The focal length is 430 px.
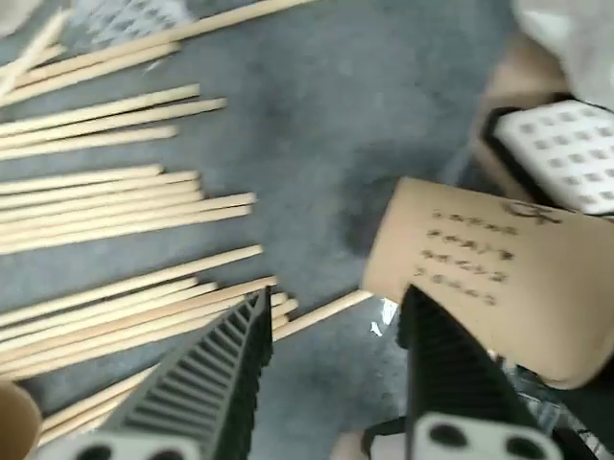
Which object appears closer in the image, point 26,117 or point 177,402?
point 177,402

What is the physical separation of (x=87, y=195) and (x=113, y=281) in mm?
49

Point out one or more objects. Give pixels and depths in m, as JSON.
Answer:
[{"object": "printed paper cup", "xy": [499, 268], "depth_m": 0.157}, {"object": "chopsticks", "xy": [106, 200], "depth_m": 0.232}]

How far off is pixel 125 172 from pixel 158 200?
0.074ft

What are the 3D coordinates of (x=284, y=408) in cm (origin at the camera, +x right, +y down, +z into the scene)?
(-1.1, 9.9, 24.1)

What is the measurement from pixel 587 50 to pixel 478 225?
8.3 cm

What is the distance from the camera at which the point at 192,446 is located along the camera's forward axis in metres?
0.072

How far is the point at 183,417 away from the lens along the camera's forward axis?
0.082m

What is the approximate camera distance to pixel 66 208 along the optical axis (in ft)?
0.773

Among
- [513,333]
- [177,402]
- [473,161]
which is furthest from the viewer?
[473,161]

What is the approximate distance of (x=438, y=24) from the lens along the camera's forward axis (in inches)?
8.14

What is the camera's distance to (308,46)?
0.701ft

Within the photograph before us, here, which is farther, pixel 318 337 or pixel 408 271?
pixel 318 337

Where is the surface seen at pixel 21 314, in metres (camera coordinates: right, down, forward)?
(-0.160, 0.048, 0.245)

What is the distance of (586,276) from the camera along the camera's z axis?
0.491ft

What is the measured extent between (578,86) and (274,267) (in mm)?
158

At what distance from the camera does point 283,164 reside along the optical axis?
22.3 centimetres

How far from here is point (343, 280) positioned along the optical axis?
0.749 ft
